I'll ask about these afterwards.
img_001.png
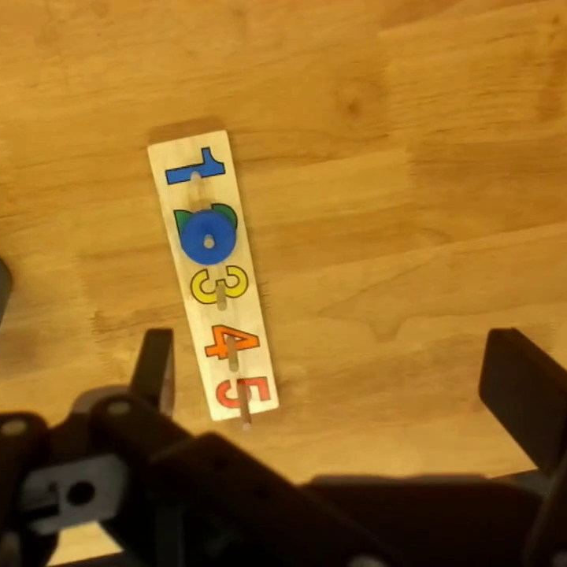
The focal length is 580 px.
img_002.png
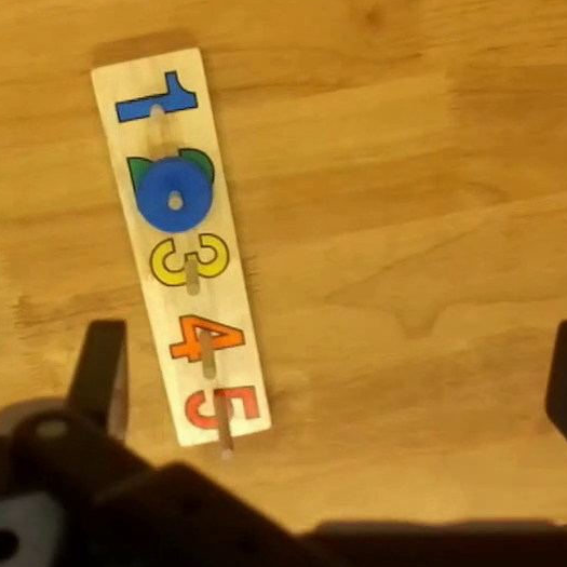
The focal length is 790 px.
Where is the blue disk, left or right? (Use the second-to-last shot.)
left
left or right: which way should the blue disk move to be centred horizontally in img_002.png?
right
